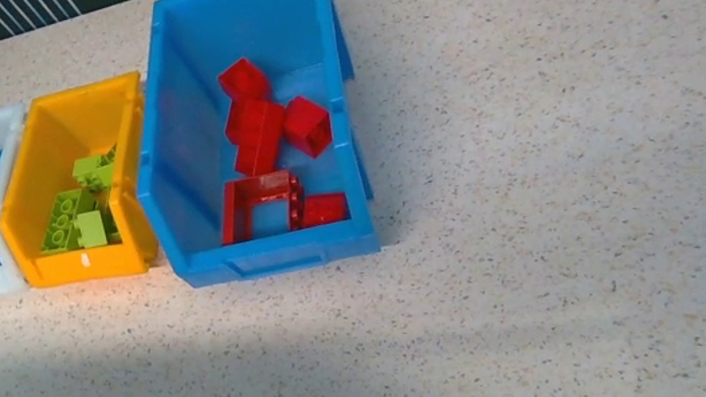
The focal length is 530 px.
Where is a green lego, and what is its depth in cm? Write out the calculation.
Pixel: (71, 203)
Edges: (58, 251), (79, 189)
Size in pixels = sqrt((79 - 58)^2 + (251 - 189)^2) = 65 px
Physical size ≈ 6.3 cm
Depth = focal length * physical size / size in pixels = 530 * 6.3 / 65 = 51.4 cm
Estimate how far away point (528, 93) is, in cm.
43.0
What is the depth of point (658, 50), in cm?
40.9
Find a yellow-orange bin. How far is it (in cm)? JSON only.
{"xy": [77, 122], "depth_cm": 51.7}
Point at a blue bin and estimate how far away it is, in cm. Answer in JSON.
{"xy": [269, 12], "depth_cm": 45.5}
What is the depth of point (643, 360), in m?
0.325
